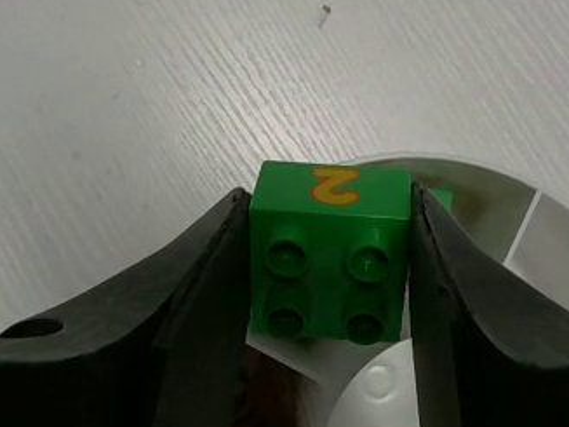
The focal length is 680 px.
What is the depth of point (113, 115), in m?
0.269
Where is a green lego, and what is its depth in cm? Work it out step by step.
Location: (331, 223)
Endpoints: (322, 337), (333, 165)
Apparent size = √((333 − 322)² + (337 − 165)²) = 172 px
Real size ≈ 3.5 cm
Distance = focal length × real size / apparent size = 680 × 3.5 / 172 = 13.8 cm
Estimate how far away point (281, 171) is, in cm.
14.0
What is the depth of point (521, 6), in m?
0.304
